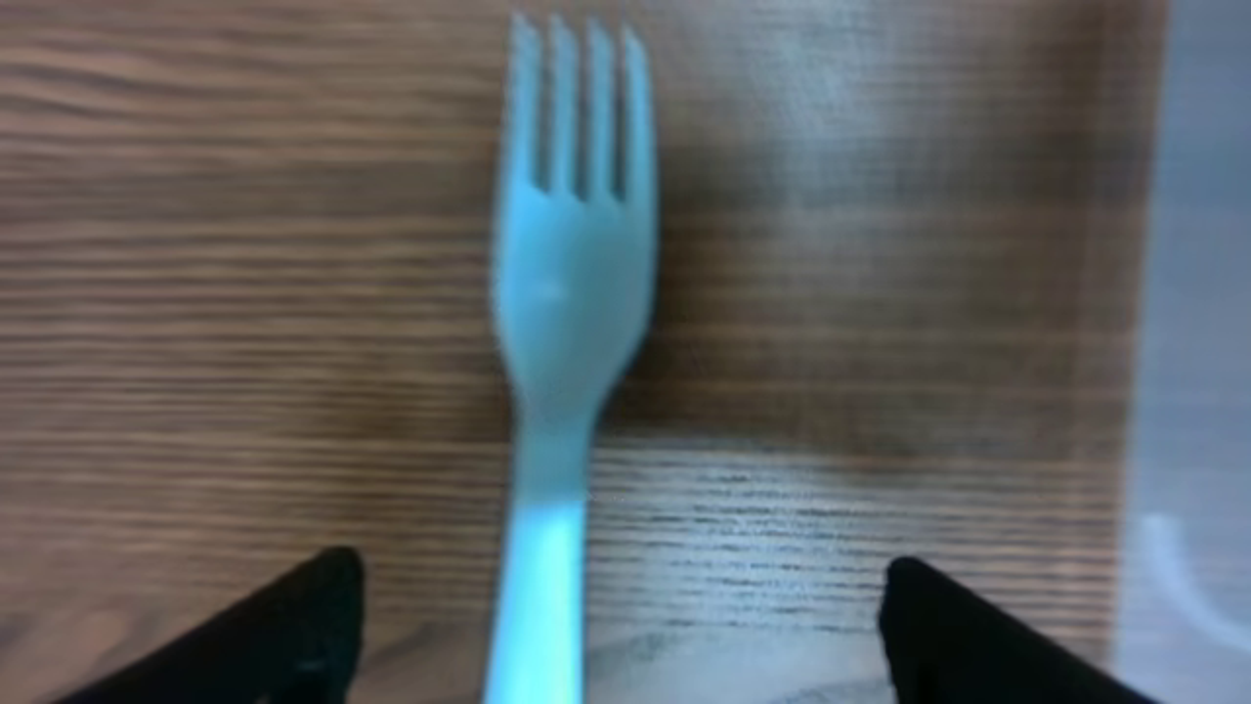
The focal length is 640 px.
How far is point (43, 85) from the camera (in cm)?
10.8
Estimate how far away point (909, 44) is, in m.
0.095
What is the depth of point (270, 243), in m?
0.112
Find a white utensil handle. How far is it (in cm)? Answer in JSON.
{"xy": [536, 644], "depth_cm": 12.0}
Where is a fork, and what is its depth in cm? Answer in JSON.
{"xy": [575, 223], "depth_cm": 10.2}
